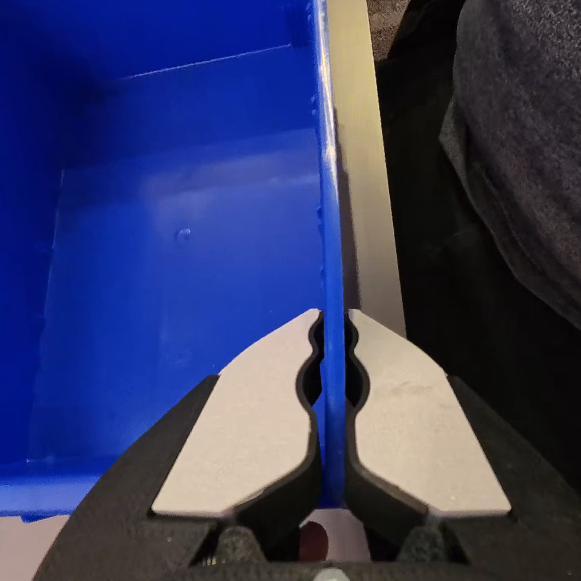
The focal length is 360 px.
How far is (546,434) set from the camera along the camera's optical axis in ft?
0.57

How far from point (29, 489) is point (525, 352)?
9.96 inches

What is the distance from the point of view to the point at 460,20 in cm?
22.8

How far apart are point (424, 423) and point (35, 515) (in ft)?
0.57

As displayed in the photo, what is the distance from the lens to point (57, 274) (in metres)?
0.25

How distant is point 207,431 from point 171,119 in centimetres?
24.7

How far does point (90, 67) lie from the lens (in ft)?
0.95

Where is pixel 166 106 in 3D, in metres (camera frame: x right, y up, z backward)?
(-0.080, 0.120, -0.277)

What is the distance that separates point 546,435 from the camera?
17.5 centimetres

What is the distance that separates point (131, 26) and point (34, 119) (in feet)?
0.28

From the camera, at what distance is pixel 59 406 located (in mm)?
221

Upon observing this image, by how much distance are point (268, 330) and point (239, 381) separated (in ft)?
0.36

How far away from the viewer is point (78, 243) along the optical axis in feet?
0.85

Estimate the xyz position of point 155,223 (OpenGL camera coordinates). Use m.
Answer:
(-0.082, 0.038, -0.247)

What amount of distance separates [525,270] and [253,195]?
168mm

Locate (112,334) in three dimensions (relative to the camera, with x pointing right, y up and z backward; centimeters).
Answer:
(-10.5, -2.9, -22.8)

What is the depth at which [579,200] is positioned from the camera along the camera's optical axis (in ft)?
0.48

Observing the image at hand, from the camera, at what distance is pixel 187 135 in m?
0.26
